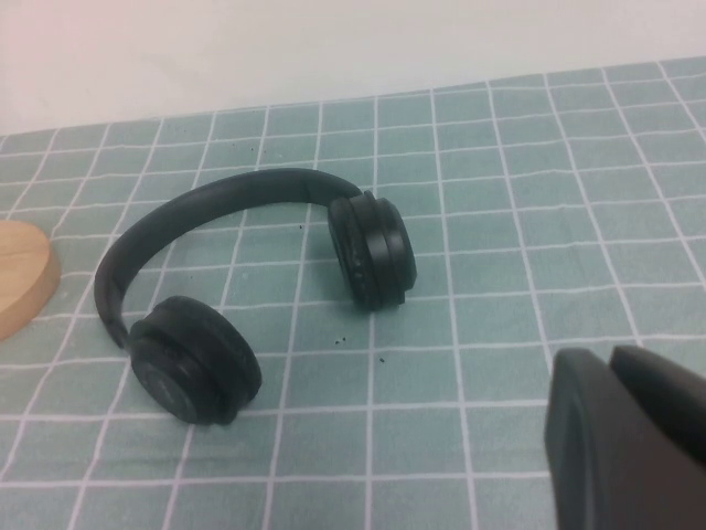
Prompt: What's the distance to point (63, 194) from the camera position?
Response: 0.553 m.

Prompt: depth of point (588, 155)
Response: 0.505 m.

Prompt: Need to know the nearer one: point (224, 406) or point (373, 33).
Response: Point (224, 406).

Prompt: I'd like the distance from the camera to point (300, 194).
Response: 0.499 m.

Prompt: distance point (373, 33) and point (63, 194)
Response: 0.295 m.

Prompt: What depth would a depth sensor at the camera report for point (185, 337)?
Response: 0.327 m.

